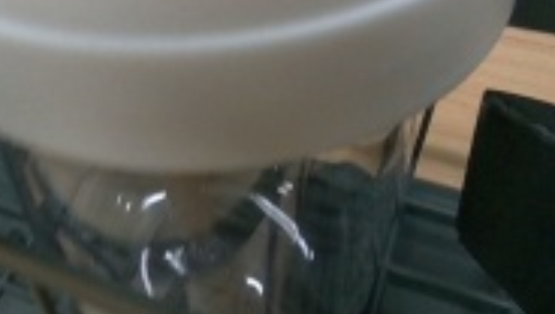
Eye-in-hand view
Tell me how far into the scene the point at (553, 179) sits, measured from the camera.
86 mm
Taking the point at (82, 291) as the closer one, how much farther is the point at (432, 179)?
136 mm
Now determine: the point at (447, 197) or the point at (523, 270), which is farther from the camera?
The point at (447, 197)
Depth of the point at (520, 119) from the viewer?
90 mm
If I'm looking through this camera, how far away is the point at (499, 61)?
274 mm
Give me the direct distance from the point at (82, 291) to the point at (499, 61).
216 mm
How much is the distance from the point at (520, 119) to the point at (432, 179)?
148 mm
Determine the distance from the point at (523, 270) to the point at (447, 197).
136 mm
